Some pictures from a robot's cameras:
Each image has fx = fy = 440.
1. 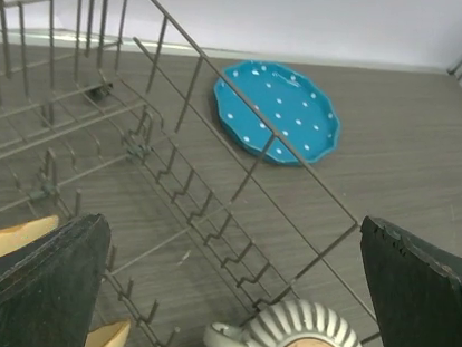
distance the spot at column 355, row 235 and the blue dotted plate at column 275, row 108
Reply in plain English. Between the spot at column 355, row 235 and the blue dotted plate at column 275, row 108, the distance is 21.9 centimeters.
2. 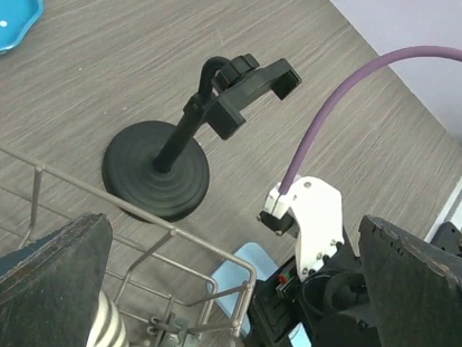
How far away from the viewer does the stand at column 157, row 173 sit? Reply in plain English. Relative to the camera, the stand at column 157, row 173 sits at a depth of 44.6 centimeters.
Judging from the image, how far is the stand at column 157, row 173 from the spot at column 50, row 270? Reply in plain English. The spot at column 50, row 270 lies at a distance from the stand at column 157, row 173 of about 34.5 centimeters.
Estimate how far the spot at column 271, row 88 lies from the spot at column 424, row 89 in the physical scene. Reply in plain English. Between the spot at column 424, row 89 and the spot at column 271, row 88, the distance is 51.6 centimeters.
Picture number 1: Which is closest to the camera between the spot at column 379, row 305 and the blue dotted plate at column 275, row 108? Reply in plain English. Of the blue dotted plate at column 275, row 108 and the spot at column 379, row 305, the one nearer the lens is the spot at column 379, row 305.
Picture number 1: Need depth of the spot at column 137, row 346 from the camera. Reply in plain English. Relative to the camera, the spot at column 137, row 346 sits at a depth of 41.0 centimeters.
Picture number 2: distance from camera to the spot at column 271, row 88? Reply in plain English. The spot at column 271, row 88 lies at roughly 32.0 centimeters from the camera.
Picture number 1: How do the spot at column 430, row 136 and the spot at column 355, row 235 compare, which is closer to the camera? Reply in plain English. Checking the spot at column 430, row 136 against the spot at column 355, row 235, the one with less depth is the spot at column 355, row 235.
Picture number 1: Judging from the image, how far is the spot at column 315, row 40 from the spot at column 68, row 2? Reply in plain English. The Euclidean distance from the spot at column 315, row 40 to the spot at column 68, row 2 measures 41.7 centimeters.
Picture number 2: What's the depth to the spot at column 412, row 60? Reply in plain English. From the look of it, the spot at column 412, row 60 is 71.4 centimeters from the camera.
